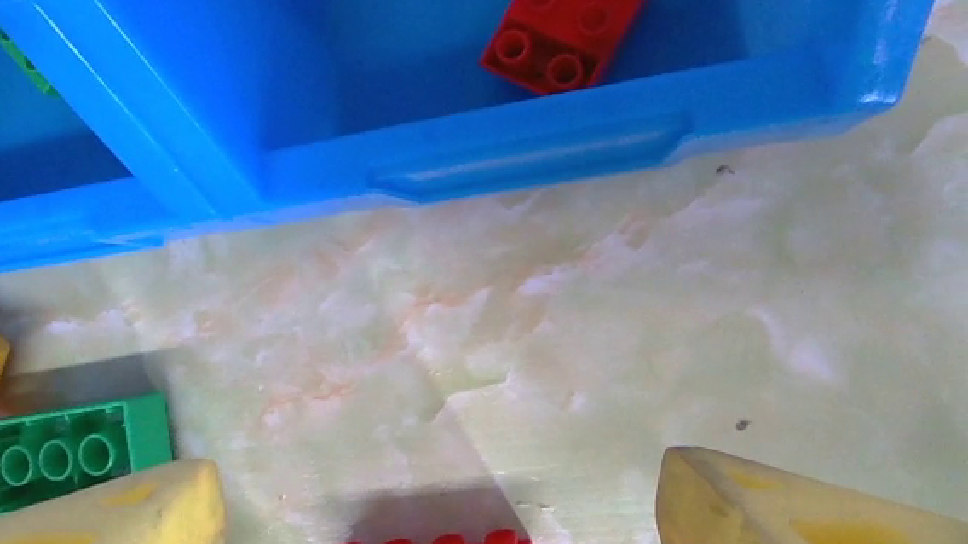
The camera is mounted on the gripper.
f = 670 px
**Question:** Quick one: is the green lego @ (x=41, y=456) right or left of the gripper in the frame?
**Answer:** Left.

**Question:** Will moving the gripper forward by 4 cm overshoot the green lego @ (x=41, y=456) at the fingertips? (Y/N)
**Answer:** N.

